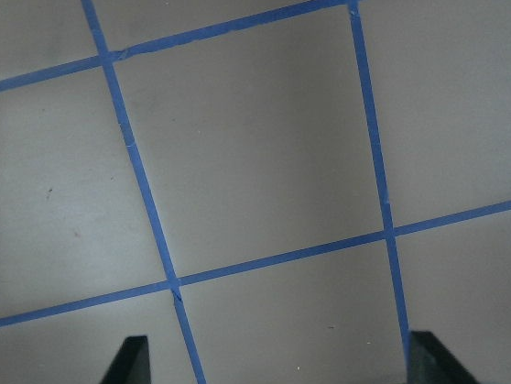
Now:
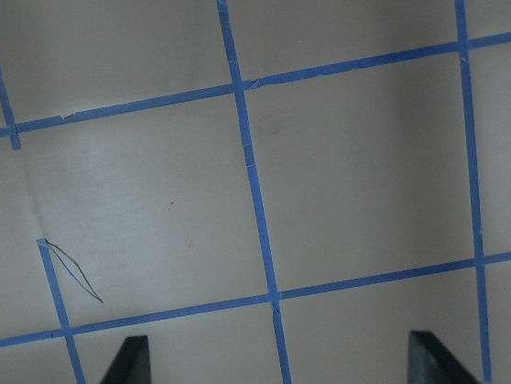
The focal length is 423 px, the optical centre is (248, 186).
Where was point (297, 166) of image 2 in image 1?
[181, 143]
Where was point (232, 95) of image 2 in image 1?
[100, 68]
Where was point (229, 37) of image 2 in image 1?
[88, 2]
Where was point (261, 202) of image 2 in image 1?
[147, 184]
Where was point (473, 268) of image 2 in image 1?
[384, 241]
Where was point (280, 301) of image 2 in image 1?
[180, 288]
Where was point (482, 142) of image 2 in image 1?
[381, 104]
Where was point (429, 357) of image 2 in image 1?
on the gripper
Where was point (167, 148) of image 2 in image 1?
[36, 132]
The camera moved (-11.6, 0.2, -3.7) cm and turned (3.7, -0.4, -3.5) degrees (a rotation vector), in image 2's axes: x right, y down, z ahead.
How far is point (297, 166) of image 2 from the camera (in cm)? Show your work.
Match in image 1: (181, 143)
Lens distortion: small
With the camera's turn undone = (181, 143) rotated by (-3.7, 0.4, 3.5) degrees = (186, 167)
Disparity in x = 186 - 297 = -111 px
Pixels from centre = 186 - 248 = -62 px
Depth = (focal length * move right - pixels from centre * move ahead) / disparity = (423 * (-11.6) - (-62) * (-3.7)) / (-111) = (-4906.8 - 229.4) / (-111) = -5136.2 / (-111) = 46.3 cm
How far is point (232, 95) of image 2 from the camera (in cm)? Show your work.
Match in image 1: (100, 68)
Lens distortion: small
With the camera's turn undone = (100, 68) rotated by (-3.7, 0.4, 3.5) degrees = (112, 89)
Disparity in x = 112 - 232 = -120 px
Pixels from centre = 112 - 248 = -136 px
Depth = (focal length * move right - pixels from centre * move ahead) / disparity = (423 * (-11.6) - (-136) * (-3.7)) / (-120) = (-4906.8 - 503.2) / (-120) = -5410 / (-120) = 45.1 cm
